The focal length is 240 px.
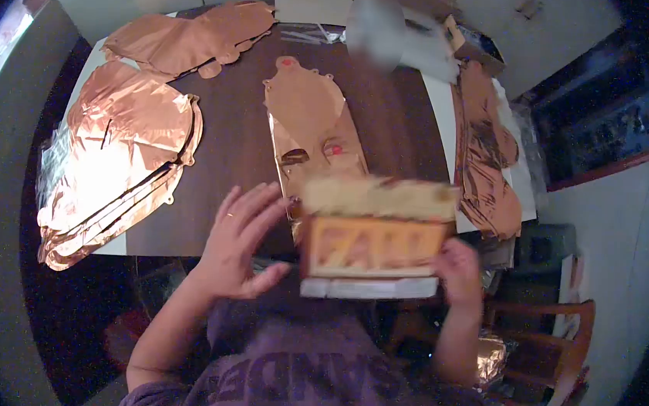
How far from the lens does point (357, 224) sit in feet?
0.92

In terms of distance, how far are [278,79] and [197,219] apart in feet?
0.85

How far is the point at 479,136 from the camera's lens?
426 millimetres

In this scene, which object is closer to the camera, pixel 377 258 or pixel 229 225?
pixel 229 225

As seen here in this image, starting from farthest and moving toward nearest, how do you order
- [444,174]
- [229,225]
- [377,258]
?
[444,174], [377,258], [229,225]

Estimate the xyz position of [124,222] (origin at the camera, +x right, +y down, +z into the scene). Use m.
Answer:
(-0.311, 0.029, 0.271)

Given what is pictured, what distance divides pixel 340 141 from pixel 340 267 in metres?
0.18

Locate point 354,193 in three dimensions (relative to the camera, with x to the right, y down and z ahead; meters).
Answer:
(0.035, -0.011, 0.273)

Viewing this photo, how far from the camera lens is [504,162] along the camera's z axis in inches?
17.27

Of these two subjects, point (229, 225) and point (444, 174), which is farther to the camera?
point (444, 174)

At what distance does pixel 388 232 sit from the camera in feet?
0.93

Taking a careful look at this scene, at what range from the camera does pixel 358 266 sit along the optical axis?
0.954ft

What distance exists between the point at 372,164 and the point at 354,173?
0.141 feet

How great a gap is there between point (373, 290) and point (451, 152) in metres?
0.30

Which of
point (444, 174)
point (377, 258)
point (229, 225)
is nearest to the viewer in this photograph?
point (229, 225)

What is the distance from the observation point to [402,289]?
0.967 feet

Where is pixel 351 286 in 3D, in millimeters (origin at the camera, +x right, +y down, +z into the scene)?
(35, 107, 291)

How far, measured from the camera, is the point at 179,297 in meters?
0.23

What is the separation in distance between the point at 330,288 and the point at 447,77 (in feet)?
1.63

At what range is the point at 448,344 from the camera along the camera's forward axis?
0.31 metres

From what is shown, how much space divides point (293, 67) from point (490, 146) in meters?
0.45

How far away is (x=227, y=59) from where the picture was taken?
343 mm
